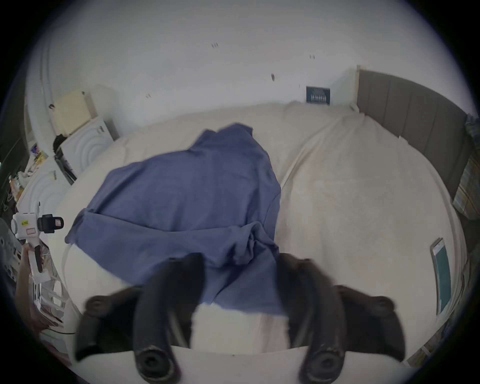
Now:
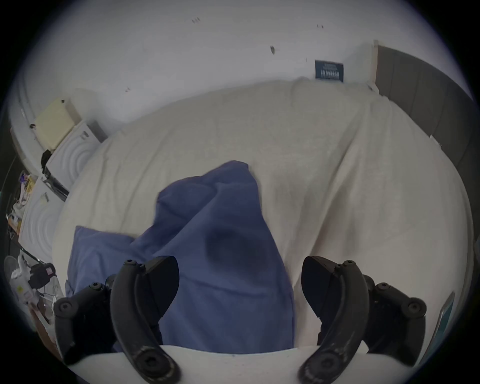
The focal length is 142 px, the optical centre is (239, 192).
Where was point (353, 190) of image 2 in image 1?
[314, 154]
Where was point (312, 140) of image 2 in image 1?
[292, 135]
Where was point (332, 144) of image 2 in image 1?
[304, 137]
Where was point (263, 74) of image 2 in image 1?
[264, 98]
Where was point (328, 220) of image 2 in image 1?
[298, 164]
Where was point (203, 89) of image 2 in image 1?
[215, 106]
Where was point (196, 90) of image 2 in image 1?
[209, 106]
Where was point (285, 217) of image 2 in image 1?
[274, 163]
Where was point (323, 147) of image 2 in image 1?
[298, 138]
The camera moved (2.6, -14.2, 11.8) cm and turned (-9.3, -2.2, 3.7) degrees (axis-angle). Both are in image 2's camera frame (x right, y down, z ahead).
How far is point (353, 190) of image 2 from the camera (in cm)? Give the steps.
Same point in image 1: (314, 154)
Lens distortion: too large to triangulate
Depth ≈ 14.8 cm
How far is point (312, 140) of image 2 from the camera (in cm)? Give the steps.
Same point in image 1: (292, 135)
Lens distortion: too large to triangulate
Depth ≈ 22.3 cm
